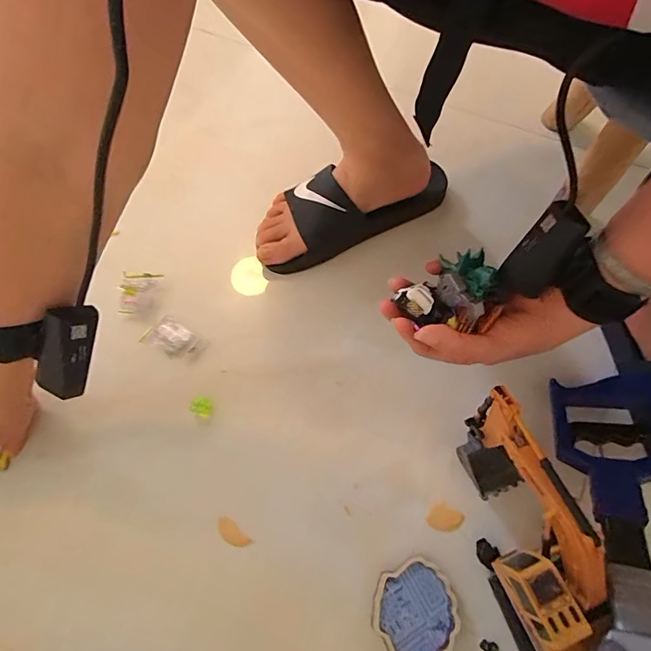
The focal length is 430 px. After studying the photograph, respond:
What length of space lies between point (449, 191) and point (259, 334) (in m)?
0.290

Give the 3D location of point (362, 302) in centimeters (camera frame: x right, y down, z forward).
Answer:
(4.2, -2.5, 47.5)

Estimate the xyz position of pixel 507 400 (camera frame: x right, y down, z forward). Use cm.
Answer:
(12.6, 5.2, 29.7)

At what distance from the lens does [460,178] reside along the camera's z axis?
1.720 feet

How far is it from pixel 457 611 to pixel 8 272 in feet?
1.377

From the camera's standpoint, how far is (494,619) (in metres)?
0.355

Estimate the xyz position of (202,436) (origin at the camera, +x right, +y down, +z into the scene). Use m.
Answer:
(-0.125, 0.113, 0.437)

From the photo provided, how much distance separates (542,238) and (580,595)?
0.806 ft

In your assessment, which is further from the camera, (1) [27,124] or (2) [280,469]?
(2) [280,469]

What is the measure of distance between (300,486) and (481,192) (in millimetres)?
393

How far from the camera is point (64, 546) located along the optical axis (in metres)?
0.395

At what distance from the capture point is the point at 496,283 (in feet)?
1.093

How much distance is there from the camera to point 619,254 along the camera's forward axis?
0.953ft

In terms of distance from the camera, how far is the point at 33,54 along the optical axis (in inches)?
7.54

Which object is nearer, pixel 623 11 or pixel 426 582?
pixel 623 11

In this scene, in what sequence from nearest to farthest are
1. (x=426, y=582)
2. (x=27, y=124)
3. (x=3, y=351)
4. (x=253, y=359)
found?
(x=27, y=124), (x=3, y=351), (x=426, y=582), (x=253, y=359)

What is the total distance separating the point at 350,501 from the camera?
39.7cm

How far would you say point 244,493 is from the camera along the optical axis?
1.351ft

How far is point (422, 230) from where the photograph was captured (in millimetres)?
517

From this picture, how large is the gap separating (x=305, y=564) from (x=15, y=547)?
0.905 feet

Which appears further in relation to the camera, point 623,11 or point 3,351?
point 3,351

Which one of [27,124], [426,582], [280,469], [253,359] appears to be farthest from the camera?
[253,359]

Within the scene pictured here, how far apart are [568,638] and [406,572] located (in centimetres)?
12.8
